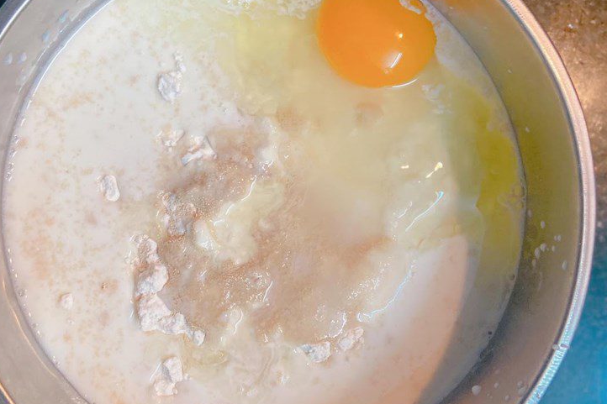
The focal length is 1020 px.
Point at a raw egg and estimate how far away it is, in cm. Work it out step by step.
Pixel: (374, 34)
Endpoints: (321, 4), (427, 61)
Size in pixels = sqrt((427 - 321)^2 + (61 - 4)^2) = 120 px
Actual size ≈ 4.0 cm
Distance = focal length * actual size / size in pixels = 1020 * 4.0 / 120 = 34.0 cm
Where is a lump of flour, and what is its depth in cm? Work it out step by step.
Pixel: (152, 298)
Endpoints: (139, 239), (197, 345)
Size in pixels = sqrt((197 - 139)^2 + (345 - 239)^2) = 121 px
Actual size ≈ 4.0 cm
Distance = focal length * actual size / size in pixels = 1020 * 4.0 / 121 = 33.7 cm
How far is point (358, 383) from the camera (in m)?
0.34
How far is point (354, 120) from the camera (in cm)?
34.4
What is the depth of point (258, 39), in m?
0.34
